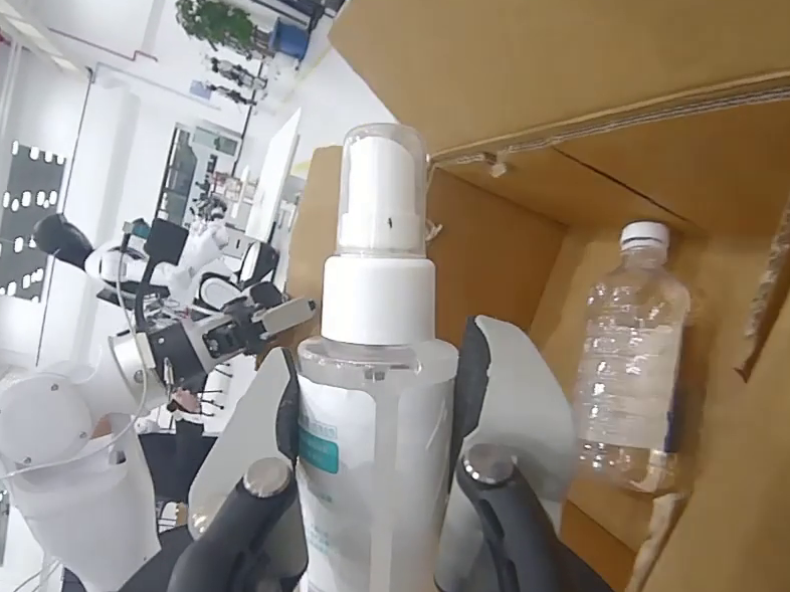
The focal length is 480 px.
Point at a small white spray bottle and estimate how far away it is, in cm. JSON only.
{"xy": [376, 380], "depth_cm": 10.2}
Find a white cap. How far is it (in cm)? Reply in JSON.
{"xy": [639, 233], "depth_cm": 32.9}
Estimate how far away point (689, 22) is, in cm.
14.6
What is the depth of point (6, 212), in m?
6.725
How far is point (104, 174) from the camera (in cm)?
694.6
